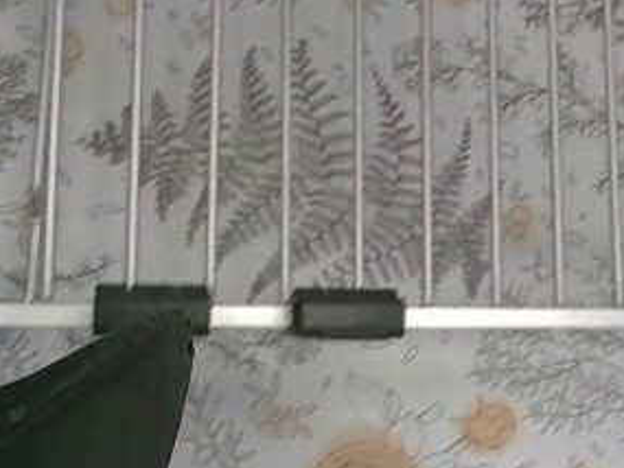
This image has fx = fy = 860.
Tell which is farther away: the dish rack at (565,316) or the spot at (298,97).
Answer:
I think the spot at (298,97).
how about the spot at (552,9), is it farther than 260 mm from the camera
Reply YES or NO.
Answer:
YES.
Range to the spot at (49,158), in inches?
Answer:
12.4 in or so.
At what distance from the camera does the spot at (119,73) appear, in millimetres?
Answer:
The depth is 322 mm.
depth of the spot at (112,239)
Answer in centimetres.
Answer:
Close to 31.7 cm.
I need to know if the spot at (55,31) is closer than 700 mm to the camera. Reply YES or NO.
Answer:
YES.
